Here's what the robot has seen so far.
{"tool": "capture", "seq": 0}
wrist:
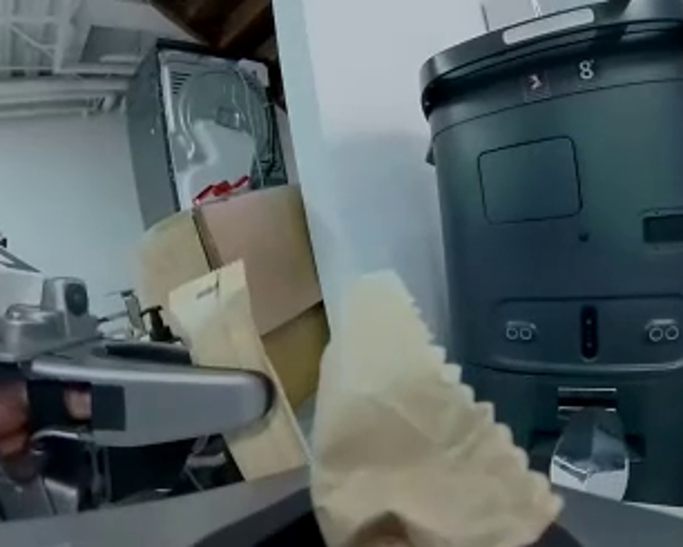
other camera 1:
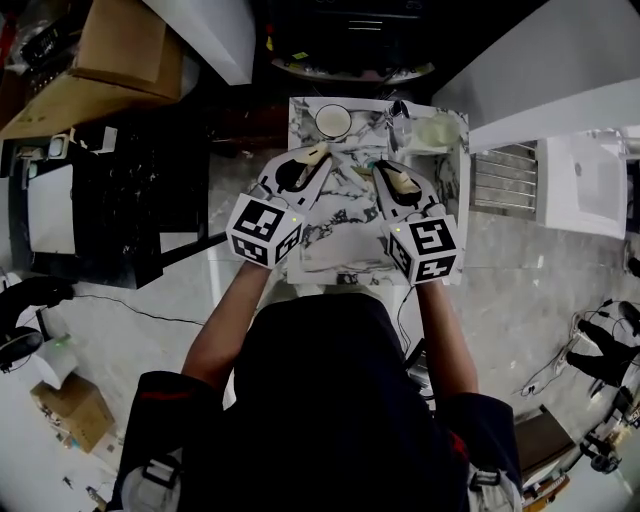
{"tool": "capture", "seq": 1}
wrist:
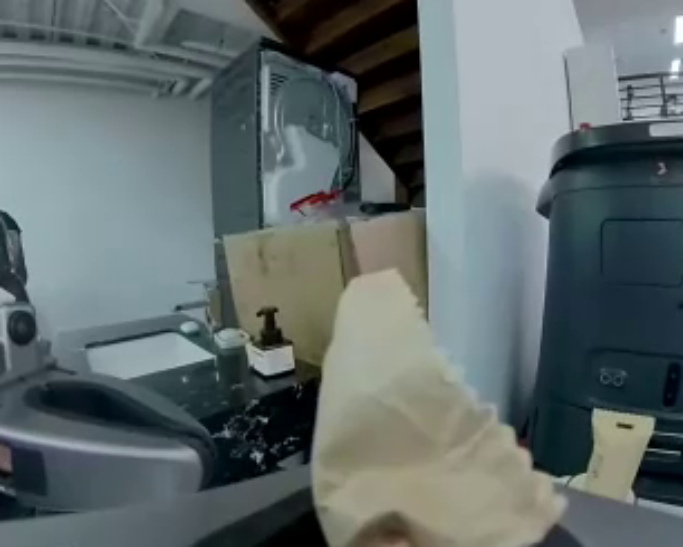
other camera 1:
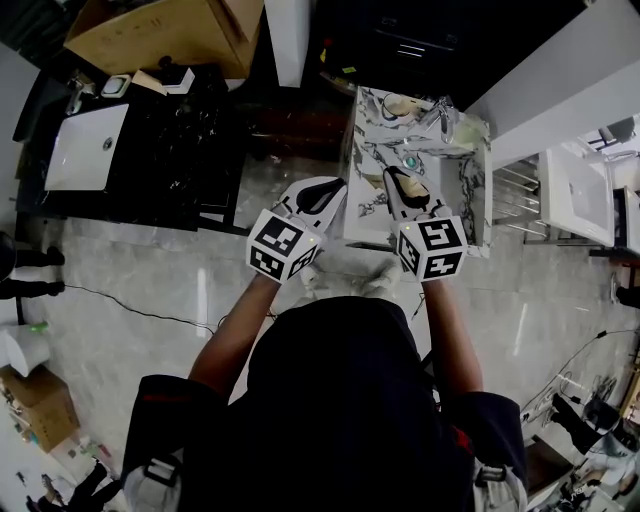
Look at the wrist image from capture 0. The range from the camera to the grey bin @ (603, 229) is 40.0cm.
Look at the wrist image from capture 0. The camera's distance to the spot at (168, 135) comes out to 124.4cm.
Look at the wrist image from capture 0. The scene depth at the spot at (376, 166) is 71.7cm.
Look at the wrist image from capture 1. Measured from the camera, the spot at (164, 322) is 119.8cm away.
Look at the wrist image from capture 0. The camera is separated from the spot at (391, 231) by 74.6cm.
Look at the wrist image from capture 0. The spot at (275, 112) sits 160.3cm from the camera.
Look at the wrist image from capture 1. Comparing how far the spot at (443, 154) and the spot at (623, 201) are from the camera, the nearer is the spot at (623, 201).
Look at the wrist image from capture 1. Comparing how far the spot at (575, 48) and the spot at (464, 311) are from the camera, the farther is the spot at (575, 48).
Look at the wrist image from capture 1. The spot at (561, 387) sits 59.9cm from the camera.
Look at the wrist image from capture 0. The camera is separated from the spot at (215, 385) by 13.7cm.
